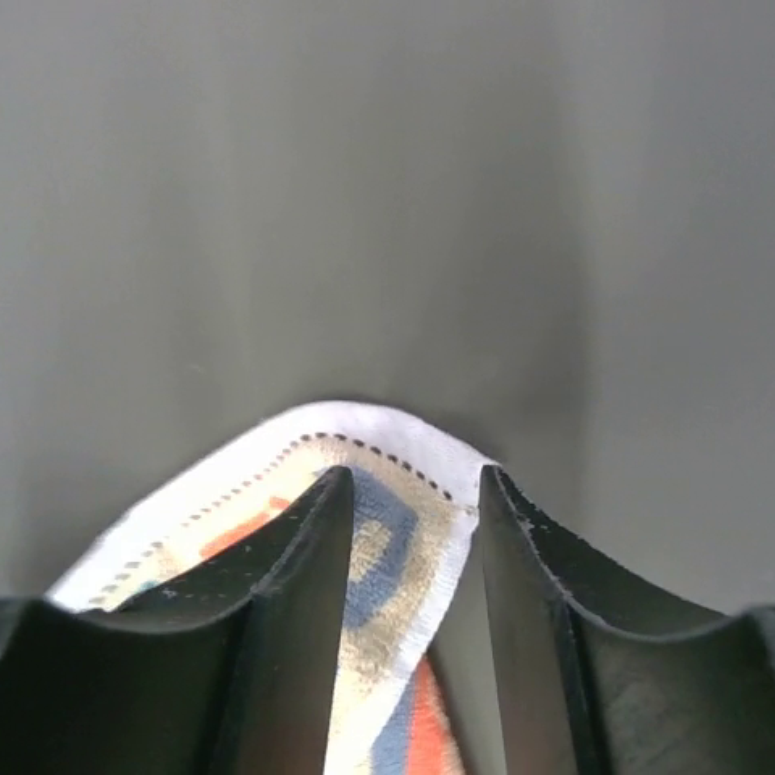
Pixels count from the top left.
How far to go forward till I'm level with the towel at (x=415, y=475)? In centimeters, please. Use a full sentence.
The fingertips would come level with the towel at (x=415, y=475) after a forward move of 0.9 centimeters.
